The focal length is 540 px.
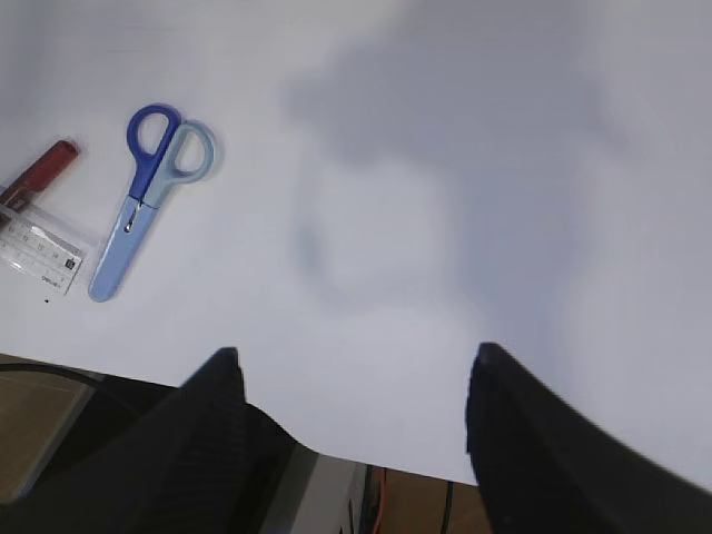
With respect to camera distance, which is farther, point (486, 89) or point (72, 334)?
point (72, 334)

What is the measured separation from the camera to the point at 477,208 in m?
0.30

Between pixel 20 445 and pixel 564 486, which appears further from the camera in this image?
pixel 20 445

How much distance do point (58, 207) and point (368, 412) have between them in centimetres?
22.2

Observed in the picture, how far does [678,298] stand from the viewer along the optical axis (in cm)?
30.1

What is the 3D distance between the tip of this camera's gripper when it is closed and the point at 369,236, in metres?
0.20

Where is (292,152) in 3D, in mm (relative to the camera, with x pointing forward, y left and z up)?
(311, 38, 53)

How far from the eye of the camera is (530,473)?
0.09m

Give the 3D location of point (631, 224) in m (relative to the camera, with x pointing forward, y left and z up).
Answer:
(0.298, -0.148, 0.012)

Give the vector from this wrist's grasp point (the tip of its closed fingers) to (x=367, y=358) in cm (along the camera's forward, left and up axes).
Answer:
(20.2, -0.7, -4.1)

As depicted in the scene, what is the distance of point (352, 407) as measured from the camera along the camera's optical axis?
32.8 cm

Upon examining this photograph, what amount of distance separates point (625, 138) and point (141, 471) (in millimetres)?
292

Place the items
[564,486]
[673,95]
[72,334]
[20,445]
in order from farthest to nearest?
1. [20,445]
2. [72,334]
3. [673,95]
4. [564,486]

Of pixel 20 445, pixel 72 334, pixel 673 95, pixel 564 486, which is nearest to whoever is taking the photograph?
pixel 564 486

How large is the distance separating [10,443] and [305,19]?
4.284 ft

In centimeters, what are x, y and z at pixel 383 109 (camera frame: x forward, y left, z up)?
(30.3, -1.4, 7.6)

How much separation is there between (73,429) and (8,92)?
0.47 meters

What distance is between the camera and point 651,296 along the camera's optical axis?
302 mm

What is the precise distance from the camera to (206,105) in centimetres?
31.2

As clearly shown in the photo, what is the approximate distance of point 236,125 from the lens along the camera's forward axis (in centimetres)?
31.2

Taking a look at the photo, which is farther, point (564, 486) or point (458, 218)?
point (458, 218)

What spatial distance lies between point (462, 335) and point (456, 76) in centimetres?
14.5

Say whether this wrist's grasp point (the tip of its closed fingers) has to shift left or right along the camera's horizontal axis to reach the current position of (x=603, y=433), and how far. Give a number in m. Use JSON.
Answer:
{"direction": "right", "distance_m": 0.038}

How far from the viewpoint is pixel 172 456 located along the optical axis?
0.255ft

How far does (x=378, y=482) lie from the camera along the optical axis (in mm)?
1066

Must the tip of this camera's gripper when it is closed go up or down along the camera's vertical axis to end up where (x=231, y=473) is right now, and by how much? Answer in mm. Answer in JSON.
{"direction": "down", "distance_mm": 19}

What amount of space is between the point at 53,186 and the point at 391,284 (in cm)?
20.8
